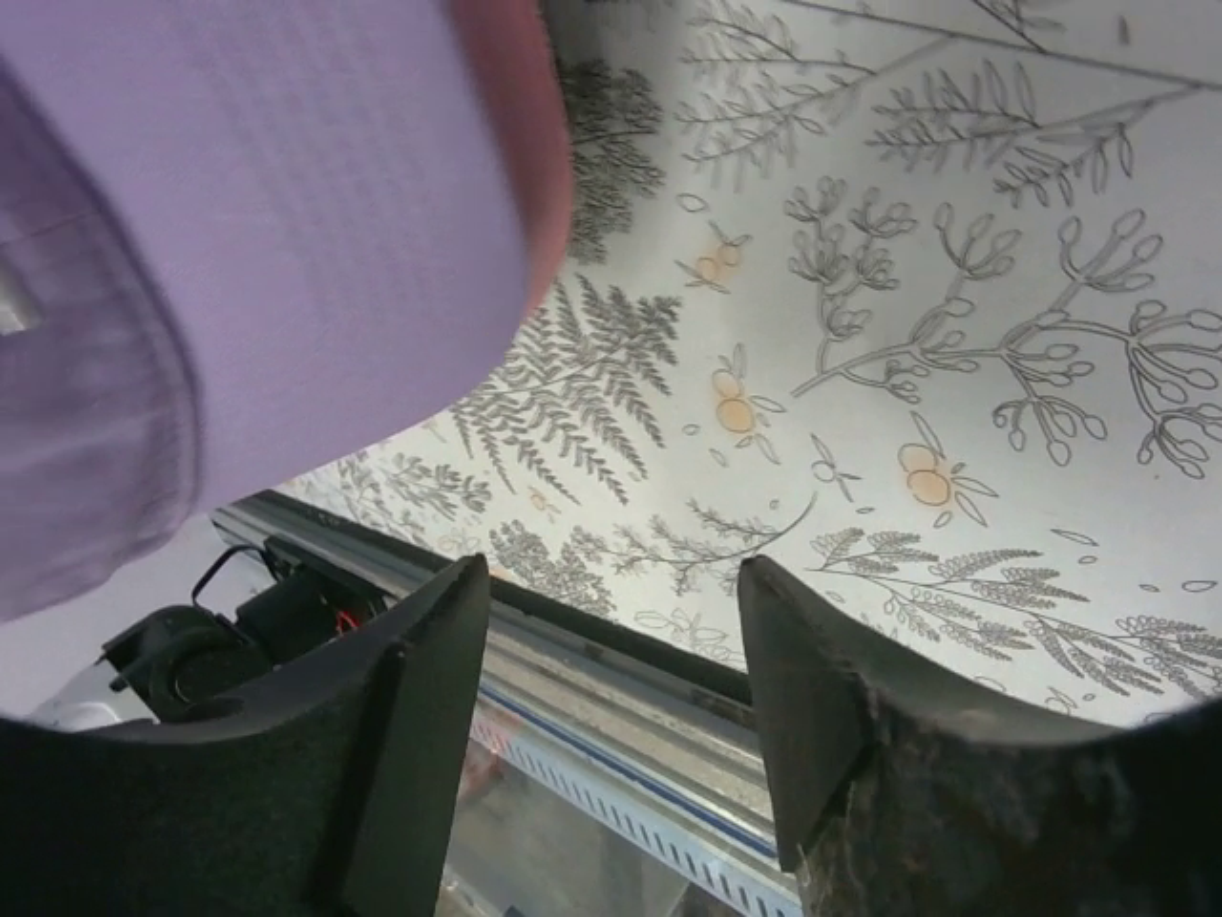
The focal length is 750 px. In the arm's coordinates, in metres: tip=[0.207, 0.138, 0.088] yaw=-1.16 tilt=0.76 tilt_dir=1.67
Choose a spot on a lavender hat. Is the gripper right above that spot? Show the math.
Lavender hat: pixel (281, 214)
Going straight down, the gripper lands at: (821, 399)
Gap right in the image: about -0.066 m
Gap up in the image: about 0.059 m
Image right, in the arm's axes = (cos(yaw), sin(yaw)) = (cos(-1.16), sin(-1.16)) = (0.399, -0.917)
Image up, in the arm's axes = (-sin(yaw), cos(yaw)) = (0.917, 0.399)
Move = gap right * image right + gap up * image up = -0.066 * (0.399, -0.917) + 0.059 * (0.917, 0.399) = (0.028, 0.084) m
Target = tip + move = (0.207, 0.138) + (0.028, 0.084) = (0.235, 0.222) m
Length of the move = sqrt(0.028^2 + 0.084^2) = 0.089 m
Lined up (within 0.02 m)? 0.089 >= 0.02, so no
